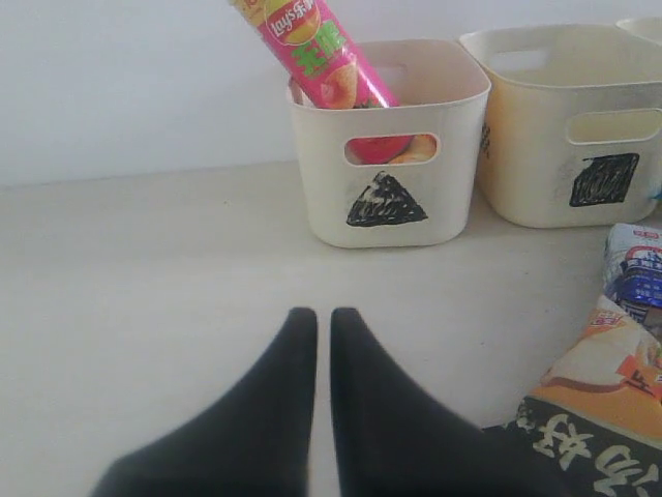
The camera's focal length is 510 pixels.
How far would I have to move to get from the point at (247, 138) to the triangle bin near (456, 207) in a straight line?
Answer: 0.310 meters.
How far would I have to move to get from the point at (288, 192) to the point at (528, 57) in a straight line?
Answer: 0.331 meters.
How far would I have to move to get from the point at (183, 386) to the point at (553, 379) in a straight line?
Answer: 0.240 meters.
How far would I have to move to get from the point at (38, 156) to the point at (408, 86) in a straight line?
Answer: 0.475 meters.
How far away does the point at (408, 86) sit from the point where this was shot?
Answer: 0.626 meters.
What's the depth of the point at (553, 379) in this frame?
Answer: 0.287 meters.
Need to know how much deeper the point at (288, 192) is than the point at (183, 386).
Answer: 0.242 meters.
